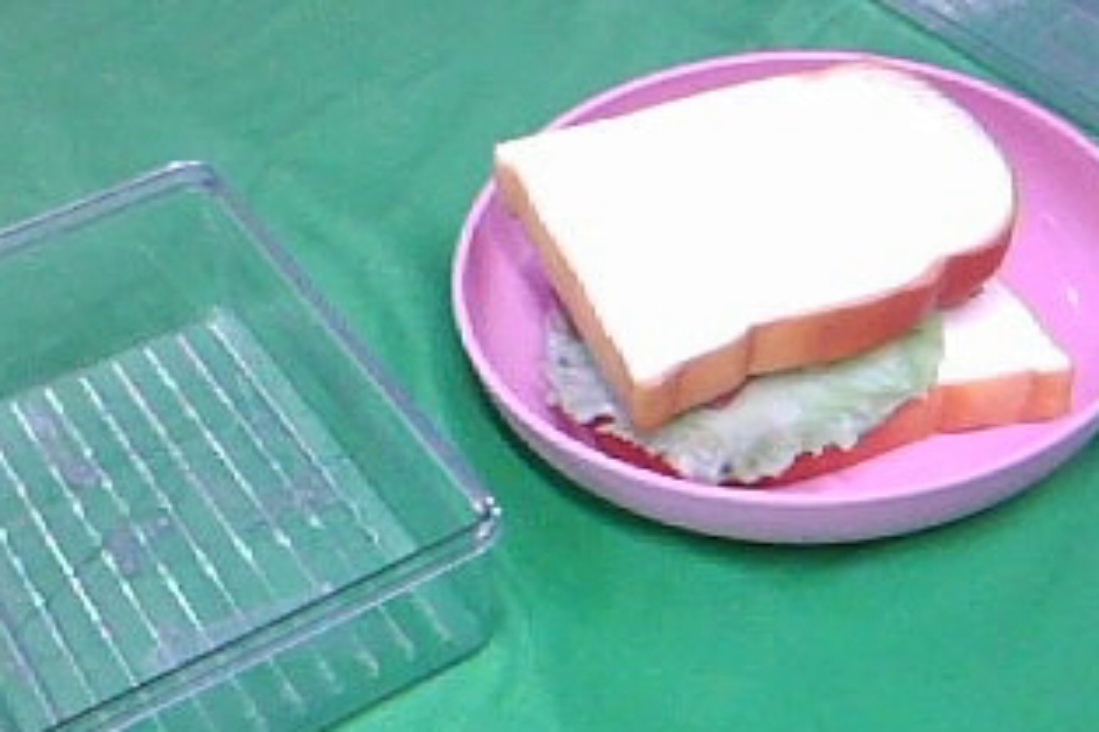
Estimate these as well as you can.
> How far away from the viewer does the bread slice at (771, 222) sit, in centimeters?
49.5
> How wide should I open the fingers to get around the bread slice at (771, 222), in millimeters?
140
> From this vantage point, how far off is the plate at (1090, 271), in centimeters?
52.6
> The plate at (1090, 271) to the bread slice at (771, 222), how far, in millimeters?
104
